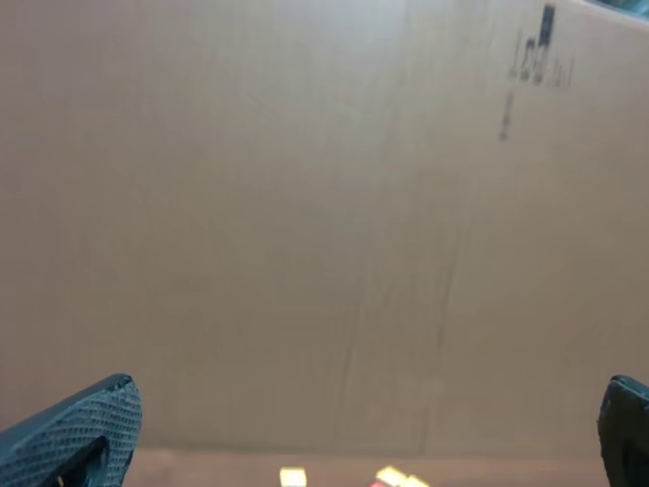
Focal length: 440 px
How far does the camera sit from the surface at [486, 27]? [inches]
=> 25.4 in
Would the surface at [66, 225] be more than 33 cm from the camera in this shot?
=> Yep
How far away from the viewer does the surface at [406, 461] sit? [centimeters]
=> 65.2 cm
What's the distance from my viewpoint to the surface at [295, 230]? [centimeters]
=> 63.0 cm
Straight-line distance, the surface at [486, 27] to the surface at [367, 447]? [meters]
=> 0.666 m
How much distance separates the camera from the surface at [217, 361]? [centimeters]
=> 63.0 cm
